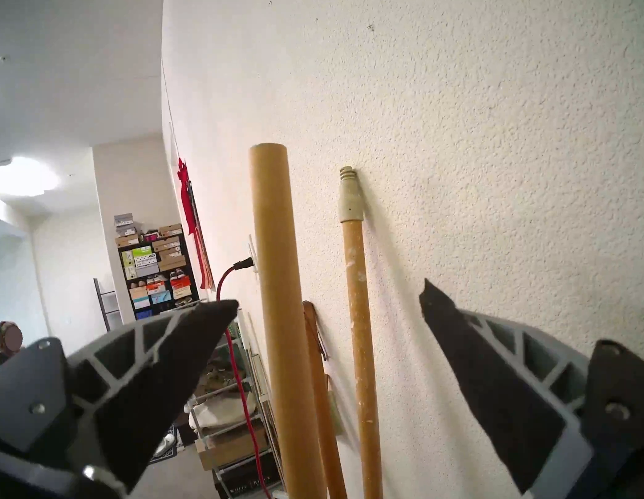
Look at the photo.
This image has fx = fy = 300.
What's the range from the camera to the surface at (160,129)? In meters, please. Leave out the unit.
3.60
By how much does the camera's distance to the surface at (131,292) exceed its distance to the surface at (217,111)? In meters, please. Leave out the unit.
2.29
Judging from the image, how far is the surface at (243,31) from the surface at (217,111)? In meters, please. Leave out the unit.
0.37
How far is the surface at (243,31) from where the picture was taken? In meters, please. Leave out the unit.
0.60
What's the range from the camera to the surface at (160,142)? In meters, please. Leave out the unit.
3.74
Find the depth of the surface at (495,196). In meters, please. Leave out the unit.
0.23
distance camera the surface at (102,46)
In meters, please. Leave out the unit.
2.04
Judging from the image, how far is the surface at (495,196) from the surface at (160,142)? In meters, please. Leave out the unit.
4.41
